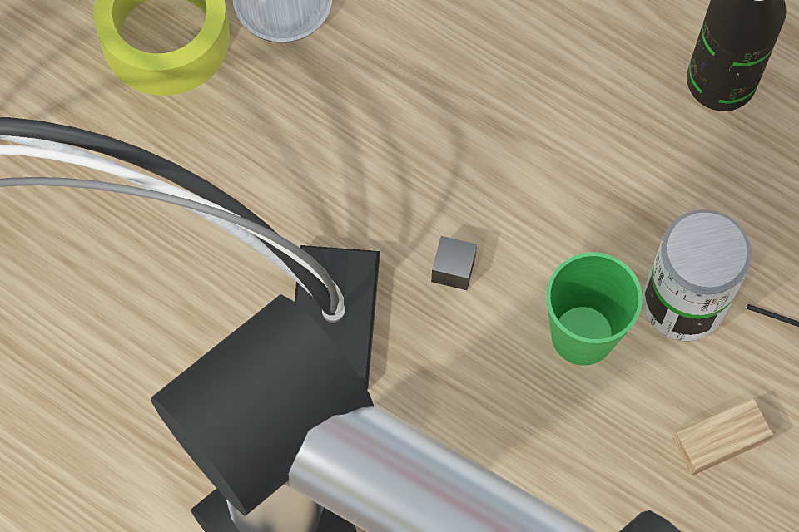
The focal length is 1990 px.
- Estimate how far the block located at (722,436) lies from the can located at (696,274) in the physical scene. (Unit: m)
- 0.14 meters
- What's the distance between the point at (319,314) and the cube located at (454,263)? (Unit: m)
- 0.11 meters
- How far is the cup located at (591,306) located from the point at (161,438)? (Unit: m)
- 0.35 meters
- The point at (214,238) from the point at (245,8), distance? (Unit: m)
- 0.20 meters
- If you stretched a string from the point at (330,248) straight to the point at (176,65), how long would it be? (Unit: m)
- 0.19 meters
